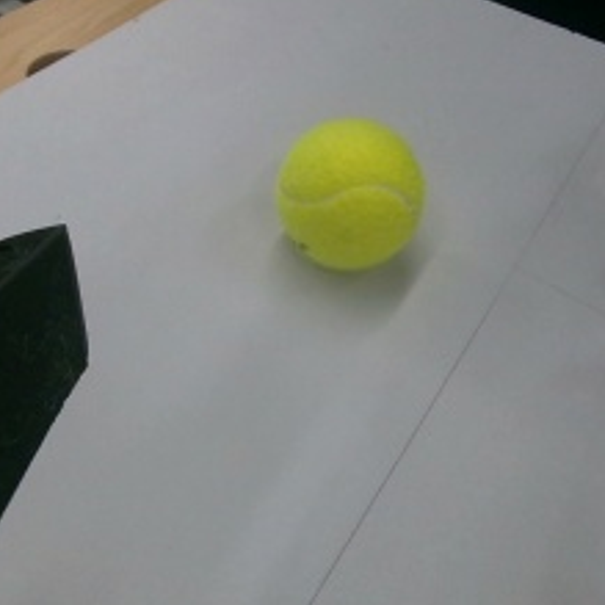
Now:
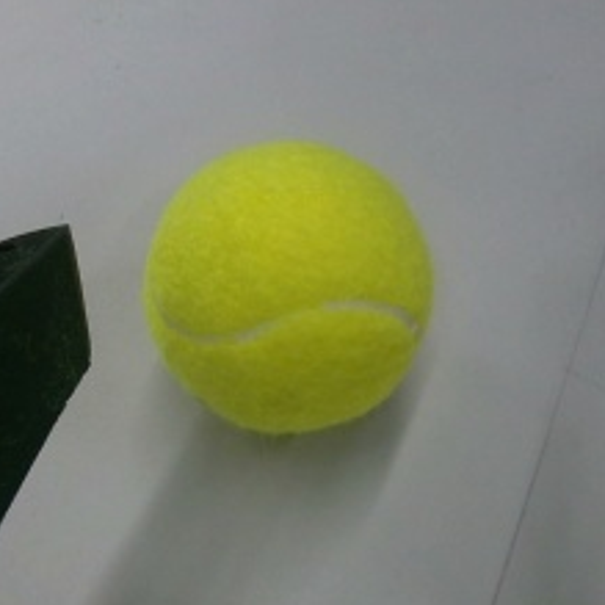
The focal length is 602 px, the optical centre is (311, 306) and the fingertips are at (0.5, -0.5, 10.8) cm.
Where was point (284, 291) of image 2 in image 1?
[348, 177]
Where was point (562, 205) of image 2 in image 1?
[525, 181]
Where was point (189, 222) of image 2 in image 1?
[305, 149]
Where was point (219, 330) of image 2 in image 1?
[316, 197]
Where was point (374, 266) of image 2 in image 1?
[391, 170]
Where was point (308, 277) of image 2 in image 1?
[359, 171]
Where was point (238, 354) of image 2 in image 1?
[325, 208]
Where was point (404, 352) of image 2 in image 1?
[405, 218]
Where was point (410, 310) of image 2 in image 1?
[408, 196]
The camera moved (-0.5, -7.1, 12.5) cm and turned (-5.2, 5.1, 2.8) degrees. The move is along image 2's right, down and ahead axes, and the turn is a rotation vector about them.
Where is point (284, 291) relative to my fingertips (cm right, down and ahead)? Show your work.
Match in image 1: (348, 177)
Lens distortion: small
With the camera's turn undone = (348, 177) rotated by (5.2, -5.1, -2.8) degrees = (287, 118)
Disparity in y = 118 - 291 = -173 px
Pixels from centre = 118 - 306 = -188 px
Depth = (focal length * move down - pixels from centre * move ahead) / disparity = (602 * (-7.1) - (-188) * 12.5) / (-173) = (-4274.2 - (-2350)) / (-173) = -1924.2 / (-173) = 11.1 cm
Right of the camera = (x - centre x) * depth / focal length = (284 - 311) * 11.1 / 602 = -0.5 cm
Down from the camera = (y - centre y) * depth / focal length = (291 - 306) * 11.1 / 602 = -0.3 cm
From the fingertips = (right, down, depth) - fingertips = (-0.5, -0.3, 11.1) - (0.5, -0.5, 10.8) = (-1.0, 0.2, 0.3) cm
Is that point where the fingertips would close? yes
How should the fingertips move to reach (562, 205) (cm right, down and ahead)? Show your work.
Match in image 1: (525, 181)
Lens distortion: small
With the camera's turn undone = (525, 181) rotated by (5.2, -5.1, -2.8) degrees = (463, 118)
Disparity in x = 463 - 562 = -99 px
Pixels from centre = 463 - 311 = 152 px
Depth = (focal length * move right - pixels from centre * move ahead) / disparity = (602 * (-0.5) - 152 * 12.5) / (-99) = (-301 - 1900) / (-99) = -2201 / (-99) = 22.2 cm
Right of the camera = (x - centre x) * depth / focal length = (562 - 311) * 22.2 / 602 = 9.3 cm
Down from the camera = (y - centre y) * depth / focal length = (205 - 306) * 22.2 / 602 = -3.7 cm
From the fingertips = (right, down, depth) - fingertips = (9.3, -3.7, 22.2) - (0.5, -0.5, 10.8) = (8.8, -3.2, 11.4) cm
Is that point where the fingertips would close? no
